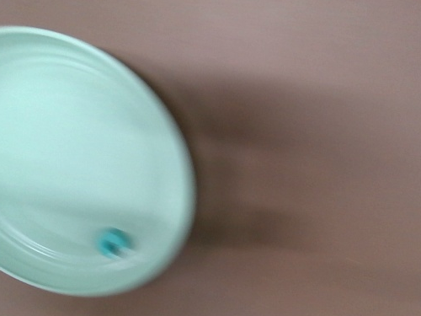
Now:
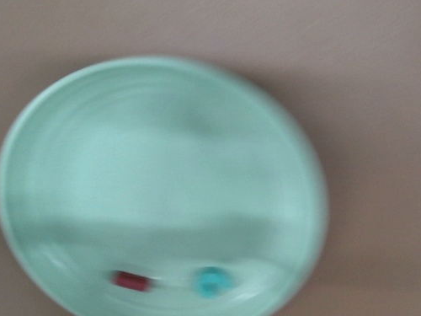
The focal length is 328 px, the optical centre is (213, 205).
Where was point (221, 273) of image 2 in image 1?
[122, 235]
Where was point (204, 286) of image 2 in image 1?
[104, 244]
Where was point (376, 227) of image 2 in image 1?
[262, 200]
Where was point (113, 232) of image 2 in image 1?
[22, 189]
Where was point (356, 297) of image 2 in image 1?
[250, 268]
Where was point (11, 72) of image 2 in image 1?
out of view
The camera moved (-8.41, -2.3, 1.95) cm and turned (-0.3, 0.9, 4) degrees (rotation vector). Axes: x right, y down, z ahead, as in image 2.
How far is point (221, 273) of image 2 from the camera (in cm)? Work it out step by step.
In image 1: (122, 235)
Lens distortion: small
Without the rotation = (122, 235) rotated by (0.3, -0.9, -4) degrees = (119, 240)
Parallax in x = 119 - 221 = -102 px
Pixels from centre = 119 - 213 = -94 px
Depth = (focal length * move right - pixels from centre * move ahead) / parallax = (328 * (-8.41) - (-94) * 1.95) / (-102) = (-2758.48 - (-183.3)) / (-102) = -2575.18 / (-102) = 25.2 cm
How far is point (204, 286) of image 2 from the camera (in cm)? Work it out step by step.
In image 1: (104, 244)
Lens distortion: small
Without the rotation = (104, 244) rotated by (0.3, -0.9, -4) degrees = (101, 250)
Parallax in x = 101 - 204 = -103 px
Pixels from centre = 101 - 213 = -112 px
Depth = (focal length * move right - pixels from centre * move ahead) / parallax = (328 * (-8.41) - (-112) * 1.95) / (-103) = (-2758.48 - (-218.4)) / (-103) = -2540.08 / (-103) = 24.7 cm
